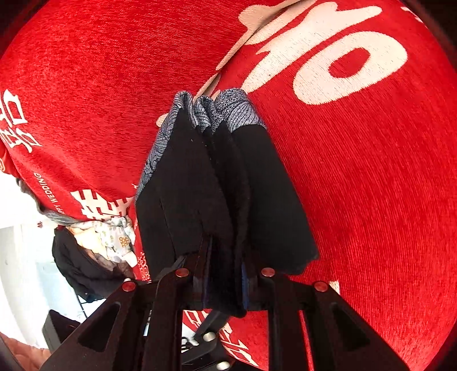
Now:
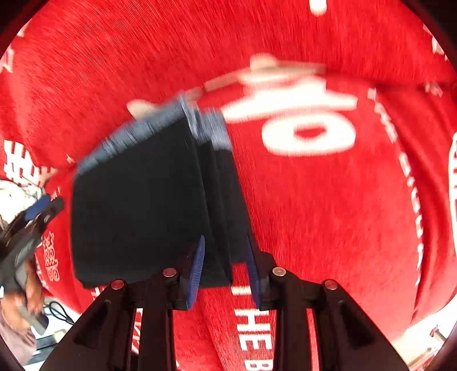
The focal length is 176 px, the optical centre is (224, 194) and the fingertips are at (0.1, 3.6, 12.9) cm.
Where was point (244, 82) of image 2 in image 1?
[253, 43]
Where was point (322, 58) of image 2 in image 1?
out of view
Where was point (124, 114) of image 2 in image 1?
[157, 131]
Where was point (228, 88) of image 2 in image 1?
[241, 57]
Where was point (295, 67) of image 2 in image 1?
[295, 4]
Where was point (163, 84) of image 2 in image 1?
[173, 89]
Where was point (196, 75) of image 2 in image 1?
[198, 65]
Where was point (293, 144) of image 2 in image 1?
[335, 87]
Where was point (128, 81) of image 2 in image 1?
[140, 104]
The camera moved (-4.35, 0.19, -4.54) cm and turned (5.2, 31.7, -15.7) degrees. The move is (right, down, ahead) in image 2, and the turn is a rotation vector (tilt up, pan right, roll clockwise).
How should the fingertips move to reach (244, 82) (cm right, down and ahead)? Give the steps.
Same point in image 1: (253, 43)
Lens distortion: too large to triangulate
Estimated depth ~ 22.5 cm
Right of the camera ~ 3.1 cm
Down from the camera ~ -16.7 cm
From the fingertips = (right, down, depth) - fingertips = (3.1, -16.7, 22.5) - (0.1, 3.6, 12.9) = (3.0, -20.3, 9.6) cm
Between the fingers? no
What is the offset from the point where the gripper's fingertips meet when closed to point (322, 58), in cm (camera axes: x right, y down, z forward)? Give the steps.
Same point in image 1: out of view, so can't triangulate
Estimated depth ~ 16.1 cm
Right of the camera ~ 13.6 cm
Down from the camera ~ -18.8 cm
From the fingertips = (right, down, depth) - fingertips = (13.6, -18.8, 16.1) - (0.1, 3.6, 12.9) = (13.5, -22.4, 3.2) cm
Between the fingers? no
